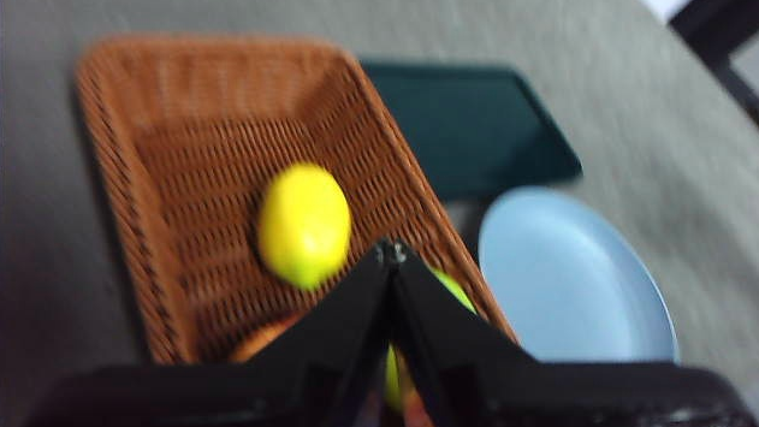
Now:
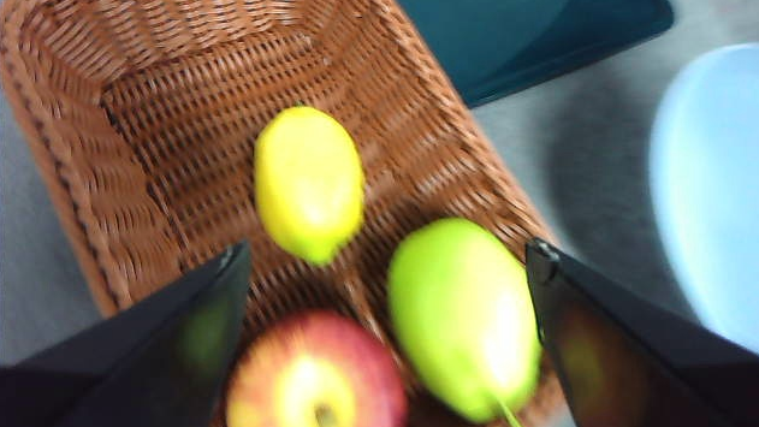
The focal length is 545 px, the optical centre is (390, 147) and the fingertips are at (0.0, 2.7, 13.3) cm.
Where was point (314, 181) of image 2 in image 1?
[316, 217]
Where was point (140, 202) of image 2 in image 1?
[159, 219]
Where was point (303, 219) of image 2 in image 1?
[302, 247]
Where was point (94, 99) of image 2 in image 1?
[134, 138]
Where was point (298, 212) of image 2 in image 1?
[300, 241]
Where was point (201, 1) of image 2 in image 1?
[233, 83]
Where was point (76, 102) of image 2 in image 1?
[127, 135]
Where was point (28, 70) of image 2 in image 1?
[107, 101]
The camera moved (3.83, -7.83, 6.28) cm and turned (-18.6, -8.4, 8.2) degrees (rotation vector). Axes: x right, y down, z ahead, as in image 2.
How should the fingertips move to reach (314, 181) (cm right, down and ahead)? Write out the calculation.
Match in image 1: (316, 217)
Lens distortion: small
Without the rotation = (316, 217) rotated by (18.6, 8.4, -8.2) degrees = (394, 43)
Parallax in y = 43 − 181 = -138 px
Pixels from centre = 43 − 147 = -104 px
Depth = (focal length × move down − pixels from centre × move ahead) / parallax = (545 × (-7.83) − (-104) × 6.28) / (-138) = (-4267.35 − (-653.12)) / (-138) = -3614.23 / (-138) = 26.2 cm
Right of the camera = (x − centre x) × depth / focal length = (314 − 390) × 26.2 / 545 = -3.7 cm
Down from the camera = (y − centre y) × depth / focal length = (181 − 147) × 26.2 / 545 = 1.6 cm
From the fingertips = (right, down, depth) − fingertips = (-3.7, 1.6, 26.2) − (0.0, 2.7, 13.3) = (-3.7, -1.1, 12.9) cm
Would closing now pinch that exact spot? no
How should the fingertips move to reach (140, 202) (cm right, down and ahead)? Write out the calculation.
Match in image 1: (159, 219)
Lens distortion: small
Without the rotation = (159, 219) rotated by (18.6, 8.4, -8.2) degrees = (248, 67)
Parallax in y = 67 − 202 = -135 px
Pixels from centre = 67 − 147 = -80 px
Depth = (focal length × move down − pixels from centre × move ahead) / parallax = (545 × (-7.83) − (-80) × 6.28) / (-135) = (-4267.35 − (-502.4)) / (-135) = -3764.95 / (-135) = 27.9 cm
Right of the camera = (x − centre x) × depth / focal length = (140 − 390) × 27.9 / 545 = -12.8 cm
Down from the camera = (y − centre y) × depth / focal length = (202 − 147) × 27.9 / 545 = 2.8 cm
From the fingertips = (right, down, depth) − fingertips = (-12.8, 2.8, 27.9) − (0.0, 2.7, 13.3) = (-12.8, 0.1, 14.6) cm
Would closing now pinch that exact spot? no
